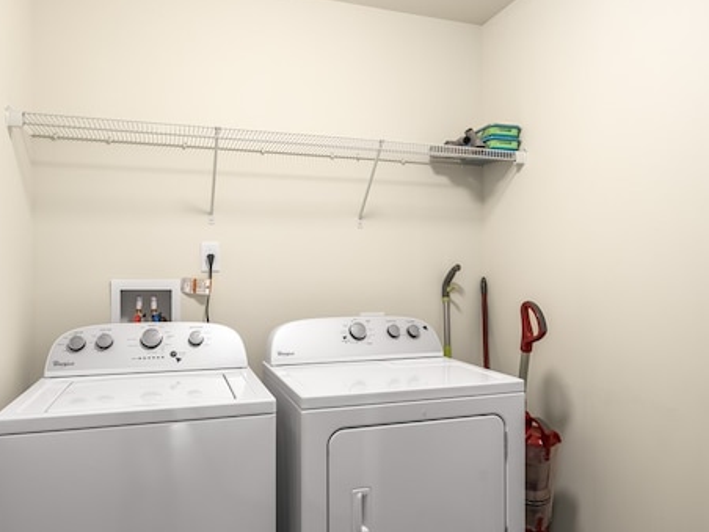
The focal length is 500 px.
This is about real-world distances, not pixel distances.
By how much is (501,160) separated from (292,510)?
181cm

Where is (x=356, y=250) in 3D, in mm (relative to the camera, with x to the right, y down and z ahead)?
(9, -75, 2414)

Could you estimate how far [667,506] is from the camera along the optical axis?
5.41ft

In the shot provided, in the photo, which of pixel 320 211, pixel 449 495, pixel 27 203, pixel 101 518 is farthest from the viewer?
pixel 320 211

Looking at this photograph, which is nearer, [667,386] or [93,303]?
[667,386]

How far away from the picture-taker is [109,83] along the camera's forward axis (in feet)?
6.79

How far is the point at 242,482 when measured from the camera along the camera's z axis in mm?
1359

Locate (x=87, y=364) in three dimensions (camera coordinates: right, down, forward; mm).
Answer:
(-946, 349, 1734)

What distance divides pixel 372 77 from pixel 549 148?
91 centimetres

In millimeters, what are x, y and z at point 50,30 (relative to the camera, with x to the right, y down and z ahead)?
(-1227, -950, 2006)

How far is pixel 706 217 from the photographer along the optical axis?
60.8 inches

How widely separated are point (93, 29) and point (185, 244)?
0.95 metres

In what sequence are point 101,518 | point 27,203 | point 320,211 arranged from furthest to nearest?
point 320,211, point 27,203, point 101,518

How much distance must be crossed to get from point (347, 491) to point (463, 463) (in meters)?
0.39

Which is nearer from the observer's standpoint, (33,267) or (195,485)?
(195,485)

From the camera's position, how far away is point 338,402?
147 cm

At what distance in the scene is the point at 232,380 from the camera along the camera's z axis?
1.68 m

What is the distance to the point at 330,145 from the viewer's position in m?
2.17

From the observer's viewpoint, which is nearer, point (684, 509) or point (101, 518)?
point (101, 518)

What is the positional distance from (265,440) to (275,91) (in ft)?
5.17

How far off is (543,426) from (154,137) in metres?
2.02

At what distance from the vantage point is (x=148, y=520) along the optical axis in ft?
4.17

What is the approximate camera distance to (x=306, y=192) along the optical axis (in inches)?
91.9
